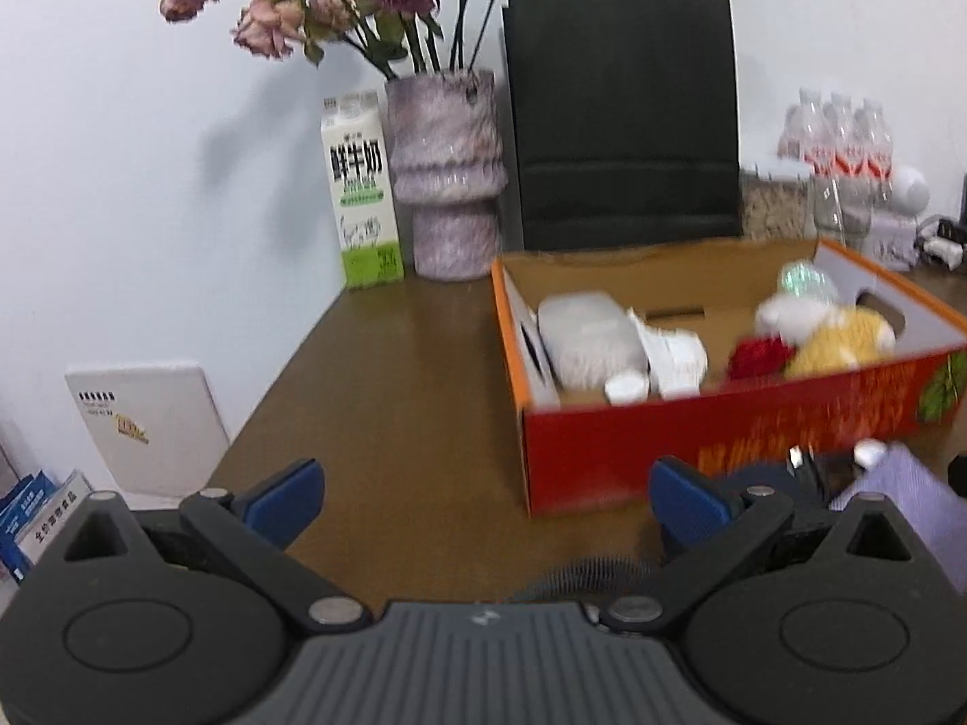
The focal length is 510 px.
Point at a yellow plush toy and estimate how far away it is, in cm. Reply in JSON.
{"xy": [835, 343], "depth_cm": 27.4}
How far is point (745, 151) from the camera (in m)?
0.616
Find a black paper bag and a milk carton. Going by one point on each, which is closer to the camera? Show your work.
Black paper bag: at (623, 117), depth ≈ 51.2 cm
Milk carton: at (362, 192), depth ≈ 57.6 cm
Comparison: 51.2 < 57.6
Answer: black paper bag
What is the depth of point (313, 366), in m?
0.443
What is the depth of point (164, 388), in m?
0.836
